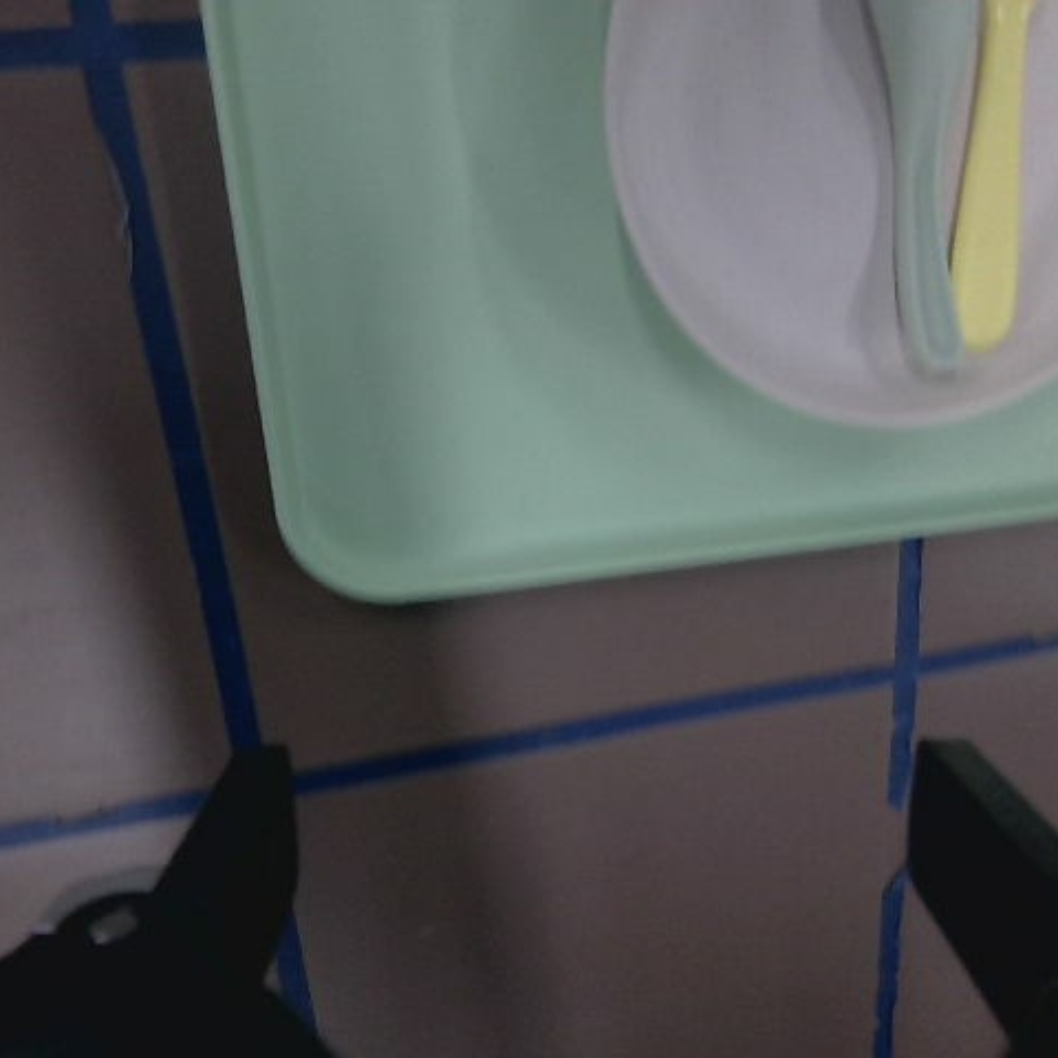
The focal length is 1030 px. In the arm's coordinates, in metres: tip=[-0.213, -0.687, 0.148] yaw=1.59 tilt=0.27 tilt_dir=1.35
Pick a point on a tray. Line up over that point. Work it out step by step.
Tray: at (441, 331)
Where the gripper would land: (438, 524)
Offset right in the picture ≈ 0.003 m
Offset up in the picture ≈ 0.056 m
Picture right, in the arm's axes = (cos(yaw), sin(yaw)) = (cos(1.59), sin(1.59)) = (-0.019, 1.000)
Picture up, in the arm's axes = (-sin(yaw), cos(yaw)) = (-1.000, -0.019)
Move = offset right * picture right + offset up * picture up = 0.003 * (-0.019, 1.000) + 0.056 * (-1.000, -0.019) = (-0.056, 0.002) m
Target = tip + move = (-0.213, -0.687) + (-0.056, 0.002) = (-0.269, -0.685) m
Length of the move = sqrt((-0.056)^2 + 0.002^2) = 0.056 m
Lined up before the move (within 0.02 m)? 0.056 >= 0.02, so no
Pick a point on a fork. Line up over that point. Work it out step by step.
Fork: at (990, 199)
Where the gripper would land: (438, 524)
Offset right in the picture ≈ 0.167 m
Offset up in the picture ≈ 0.089 m
Picture right, in the arm's axes = (cos(yaw), sin(yaw)) = (cos(1.59), sin(1.59)) = (-0.019, 1.000)
Picture up, in the arm's axes = (-sin(yaw), cos(yaw)) = (-1.000, -0.019)
Move = offset right * picture right + offset up * picture up = 0.167 * (-0.019, 1.000) + 0.089 * (-1.000, -0.019) = (-0.092, 0.165) m
Target = tip + move = (-0.213, -0.687) + (-0.092, 0.165) = (-0.305, -0.522) m
Length of the move = sqrt((-0.092)^2 + 0.165^2) = 0.189 m
Lined up before the move (within 0.02 m)? 0.189 >= 0.02, so no
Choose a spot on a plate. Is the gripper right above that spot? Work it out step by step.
Plate: at (752, 199)
Where the gripper would land: (438, 524)
Offset right in the picture ≈ 0.094 m
Offset up in the picture ≈ 0.090 m
Picture right, in the arm's axes = (cos(yaw), sin(yaw)) = (cos(1.59), sin(1.59)) = (-0.019, 1.000)
Picture up, in the arm's axes = (-sin(yaw), cos(yaw)) = (-1.000, -0.019)
Move = offset right * picture right + offset up * picture up = 0.094 * (-0.019, 1.000) + 0.090 * (-1.000, -0.019) = (-0.092, 0.092) m
Target = tip + move = (-0.213, -0.687) + (-0.092, 0.092) = (-0.305, -0.595) m
Length of the move = sqrt((-0.092)^2 + 0.092^2) = 0.130 m
Lined up (within 0.02 m)? 0.130 >= 0.02, so no
